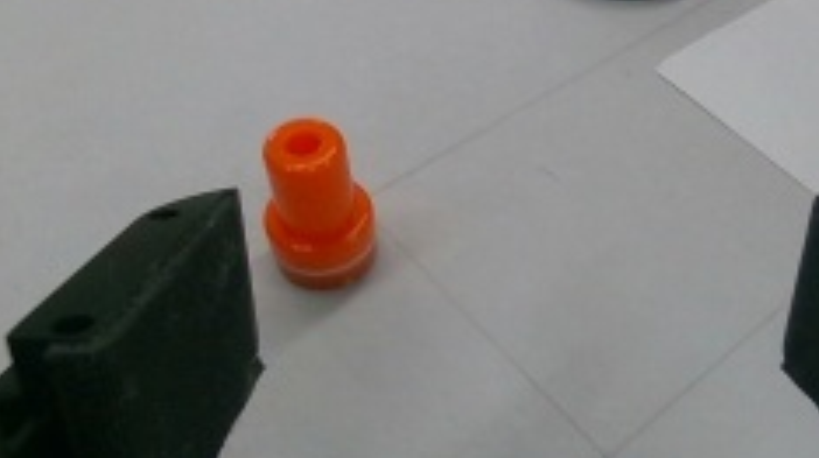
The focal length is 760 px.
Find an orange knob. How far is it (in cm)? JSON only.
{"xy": [320, 211], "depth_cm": 16.9}
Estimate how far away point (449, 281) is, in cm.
18.6
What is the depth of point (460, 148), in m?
0.211
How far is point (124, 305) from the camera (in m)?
0.078
